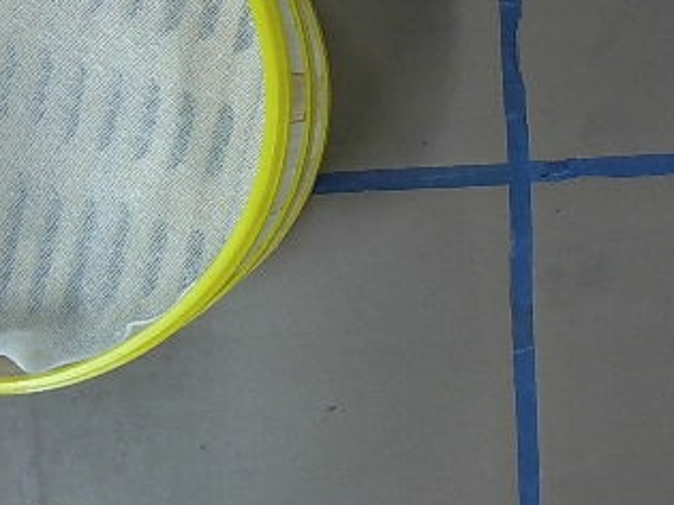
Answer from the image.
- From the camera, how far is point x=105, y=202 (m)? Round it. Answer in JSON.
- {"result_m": 0.39}
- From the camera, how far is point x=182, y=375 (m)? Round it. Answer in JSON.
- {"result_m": 0.49}
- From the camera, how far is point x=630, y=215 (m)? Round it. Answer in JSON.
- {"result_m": 0.45}
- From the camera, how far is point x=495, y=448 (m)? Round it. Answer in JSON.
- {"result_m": 0.48}
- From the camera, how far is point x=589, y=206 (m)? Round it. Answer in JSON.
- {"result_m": 0.45}
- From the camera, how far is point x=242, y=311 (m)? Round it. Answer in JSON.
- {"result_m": 0.48}
